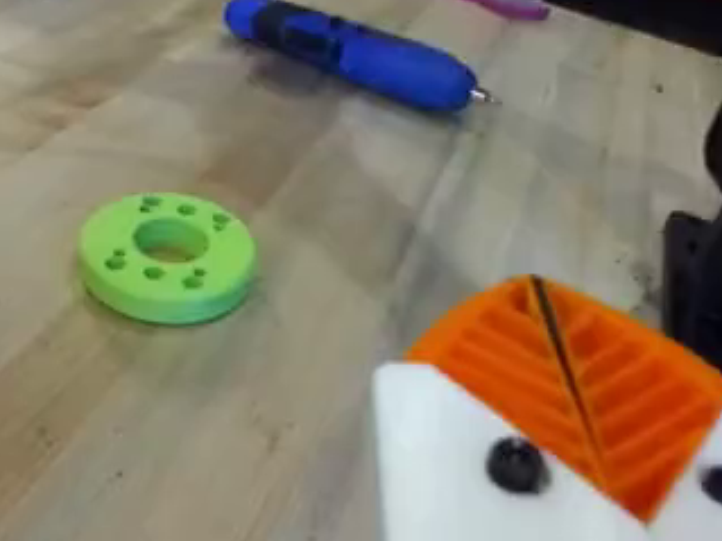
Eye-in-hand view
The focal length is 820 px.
Of the green disc and the blue screwdriver, the camera is farther from the blue screwdriver.
The straight-line distance between the green disc at (166, 245) and the blue screwdriver at (392, 64) is 10.5 inches.
At full length, the blue screwdriver measures close to 8.9 inches.
To grasp the green disc, the gripper must open about 3.3 inches.
Edge to edge, the blue screwdriver spans 1.6 inches.
